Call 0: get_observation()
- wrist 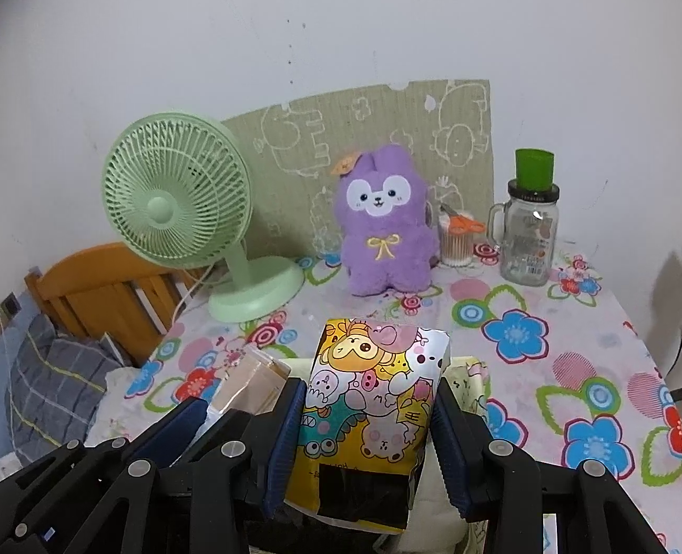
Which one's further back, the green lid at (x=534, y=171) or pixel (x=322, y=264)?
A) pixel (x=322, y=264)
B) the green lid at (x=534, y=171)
A

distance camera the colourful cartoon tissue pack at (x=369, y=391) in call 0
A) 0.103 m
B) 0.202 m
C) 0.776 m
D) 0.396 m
A

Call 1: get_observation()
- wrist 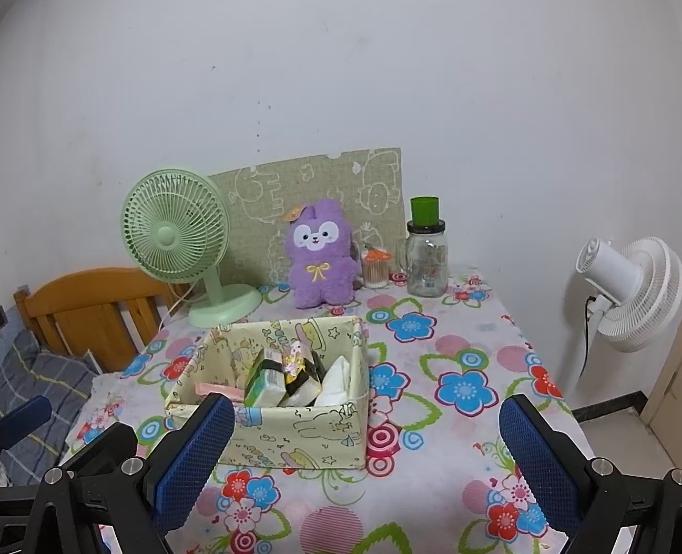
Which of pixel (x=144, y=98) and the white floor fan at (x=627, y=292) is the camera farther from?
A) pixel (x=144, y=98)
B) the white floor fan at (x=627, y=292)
A

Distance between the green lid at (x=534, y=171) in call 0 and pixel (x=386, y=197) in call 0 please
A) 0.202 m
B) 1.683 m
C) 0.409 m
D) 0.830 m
A

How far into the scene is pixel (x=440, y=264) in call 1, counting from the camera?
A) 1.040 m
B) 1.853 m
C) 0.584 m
C

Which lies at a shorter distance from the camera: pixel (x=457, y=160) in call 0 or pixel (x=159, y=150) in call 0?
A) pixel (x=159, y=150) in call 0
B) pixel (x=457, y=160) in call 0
A

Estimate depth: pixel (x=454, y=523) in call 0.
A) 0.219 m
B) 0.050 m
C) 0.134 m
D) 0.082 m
C

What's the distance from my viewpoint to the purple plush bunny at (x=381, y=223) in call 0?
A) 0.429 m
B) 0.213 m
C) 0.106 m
A

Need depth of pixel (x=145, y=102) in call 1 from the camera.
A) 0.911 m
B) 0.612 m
B

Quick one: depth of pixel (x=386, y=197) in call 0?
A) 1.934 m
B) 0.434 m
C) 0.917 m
B

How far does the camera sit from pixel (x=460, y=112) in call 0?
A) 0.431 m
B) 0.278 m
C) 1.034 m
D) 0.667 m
A

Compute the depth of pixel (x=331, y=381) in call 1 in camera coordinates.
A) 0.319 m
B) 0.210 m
A

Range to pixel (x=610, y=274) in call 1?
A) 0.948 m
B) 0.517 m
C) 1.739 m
B

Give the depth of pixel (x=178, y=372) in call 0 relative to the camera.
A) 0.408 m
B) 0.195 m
A

